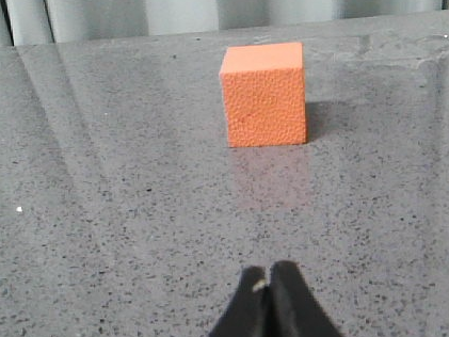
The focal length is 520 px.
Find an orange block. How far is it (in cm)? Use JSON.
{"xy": [262, 76], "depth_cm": 36.9}
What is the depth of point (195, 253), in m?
0.285
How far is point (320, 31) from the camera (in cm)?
66.8
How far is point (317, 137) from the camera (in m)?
0.401
